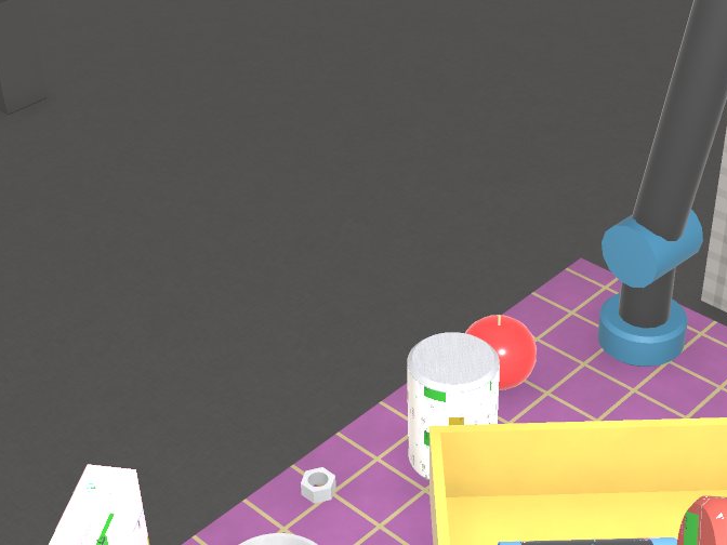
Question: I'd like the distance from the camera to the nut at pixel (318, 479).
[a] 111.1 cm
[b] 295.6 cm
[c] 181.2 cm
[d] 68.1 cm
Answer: a

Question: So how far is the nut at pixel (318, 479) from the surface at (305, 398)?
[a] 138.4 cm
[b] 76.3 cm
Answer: a

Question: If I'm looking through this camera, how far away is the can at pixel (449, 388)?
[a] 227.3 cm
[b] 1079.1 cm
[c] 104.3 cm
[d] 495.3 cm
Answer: c

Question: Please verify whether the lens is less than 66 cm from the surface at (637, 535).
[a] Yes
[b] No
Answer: b

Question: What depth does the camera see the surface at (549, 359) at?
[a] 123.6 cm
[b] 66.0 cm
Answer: a

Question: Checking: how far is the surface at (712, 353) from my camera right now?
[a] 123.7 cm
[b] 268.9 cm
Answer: a

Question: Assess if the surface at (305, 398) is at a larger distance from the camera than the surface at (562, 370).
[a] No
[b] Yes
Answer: b

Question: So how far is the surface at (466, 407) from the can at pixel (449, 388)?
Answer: 2.3 cm

